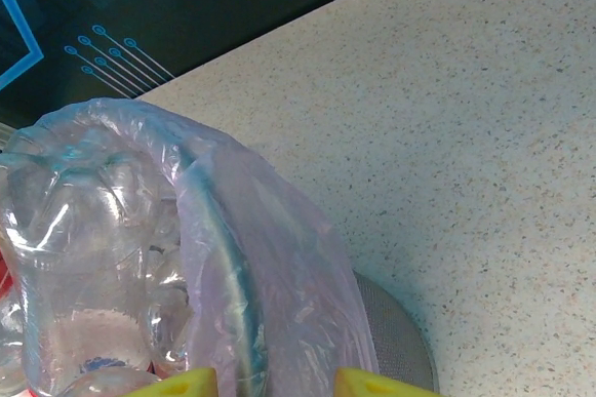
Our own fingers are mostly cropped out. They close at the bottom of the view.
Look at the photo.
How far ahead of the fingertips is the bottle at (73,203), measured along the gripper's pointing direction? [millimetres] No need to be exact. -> 85
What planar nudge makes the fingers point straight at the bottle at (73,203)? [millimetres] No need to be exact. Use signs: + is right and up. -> -82, 13
